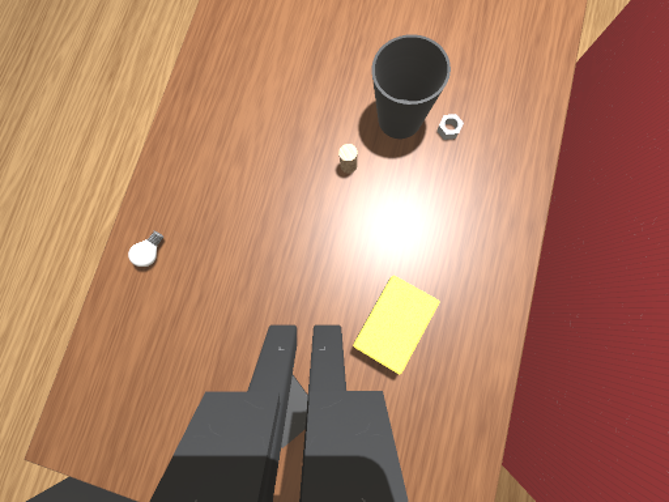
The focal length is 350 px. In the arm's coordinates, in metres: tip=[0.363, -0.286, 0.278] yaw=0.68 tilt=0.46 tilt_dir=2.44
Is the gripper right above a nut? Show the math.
Nut: pixel (450, 120)
Going straight down, the gripper lands at: (336, 320)
Error right in the picture ≈ 0.141 m
Error up in the picture ≈ 0.244 m
Picture right, in the arm's axes = (cos(yaw), sin(yaw)) = (cos(0.68), sin(0.68)) = (0.778, 0.629)
Picture up, in the arm's axes = (-sin(yaw), cos(yaw)) = (-0.629, 0.778)
Move = error right · picture right + error up · picture up = 0.141 · (0.778, 0.629) + 0.244 · (-0.629, 0.778) = (-0.044, 0.279) m
Target = tip + move = (0.363, -0.286) + (-0.044, 0.279) = (0.319, -0.007) m
Length of the move = √((-0.044)² + 0.279²) = 0.282 m
Lined up (within 0.02 m)? 0.282 ≥ 0.02, so no
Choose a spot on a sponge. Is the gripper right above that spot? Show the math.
Sponge: pixel (396, 324)
Going straight down, the gripper lands at: (336, 320)
Error right in the picture ≈ 0.066 m
Error up in the picture ≈ -0.003 m
Picture right, in the arm's axes = (cos(yaw), sin(yaw)) = (cos(0.68), sin(0.68)) = (0.778, 0.629)
Picture up, in the arm's axes = (-sin(yaw), cos(yaw)) = (-0.629, 0.778)
Move = error right · picture right + error up · picture up = 0.066 · (0.778, 0.629) + (-0.003) · (-0.629, 0.778) = (0.053, 0.039) m
Target = tip + move = (0.363, -0.286) + (0.053, 0.039) = (0.416, -0.247) m
Length of the move = √(0.053² + 0.039²) = 0.066 m
Lined up (within 0.02 m)? 0.066 ≥ 0.02, so no
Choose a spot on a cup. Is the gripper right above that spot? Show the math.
Cup: pixel (408, 80)
Going straight down, the gripper lands at: (336, 320)
Error right in the picture ≈ 0.086 m
Error up in the picture ≈ 0.281 m
Picture right, in the arm's axes = (cos(yaw), sin(yaw)) = (cos(0.68), sin(0.68)) = (0.778, 0.629)
Picture up, in the arm's axes = (-sin(yaw), cos(yaw)) = (-0.629, 0.778)
Move = error right · picture right + error up · picture up = 0.086 · (0.778, 0.629) + 0.281 · (-0.629, 0.778) = (-0.110, 0.273) m
Target = tip + move = (0.363, -0.286) + (-0.110, 0.273) = (0.253, -0.013) m
Length of the move = √((-0.110)² + 0.273²) = 0.294 m
Lined up (within 0.02 m)? 0.294 ≥ 0.02, so no
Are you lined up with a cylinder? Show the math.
Cylinder: pixel (348, 158)
Going straight down, the gripper lands at: (336, 320)
Error right in the picture ≈ 0.015 m
Error up in the picture ≈ 0.184 m
Picture right, in the arm's axes = (cos(yaw), sin(yaw)) = (cos(0.68), sin(0.68)) = (0.778, 0.629)
Picture up, in the arm's axes = (-sin(yaw), cos(yaw)) = (-0.629, 0.778)
Move = error right · picture right + error up · picture up = 0.015 · (0.778, 0.629) + 0.184 · (-0.629, 0.778) = (-0.104, 0.153) m
Target = tip + move = (0.363, -0.286) + (-0.104, 0.153) = (0.259, -0.133) m
Length of the move = √((-0.104)² + 0.153²) = 0.185 m
Lined up (within 0.02 m)? 0.185 ≥ 0.02, so no
